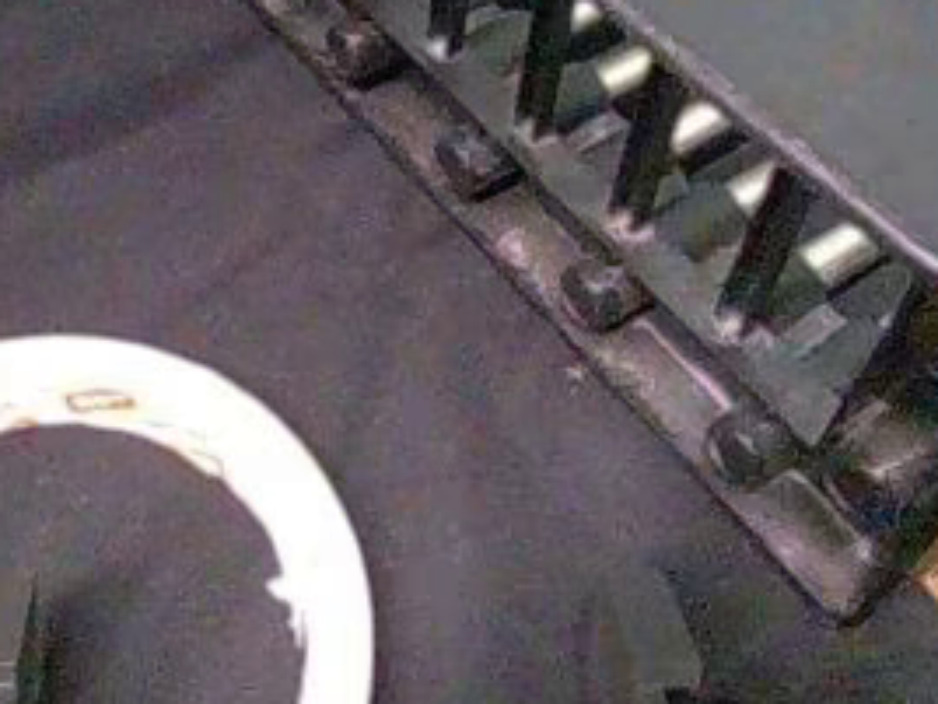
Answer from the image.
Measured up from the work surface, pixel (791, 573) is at 0 mm.
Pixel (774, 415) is 17 mm above the work surface.
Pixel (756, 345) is 22 mm above the work surface.
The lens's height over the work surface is 185 mm.
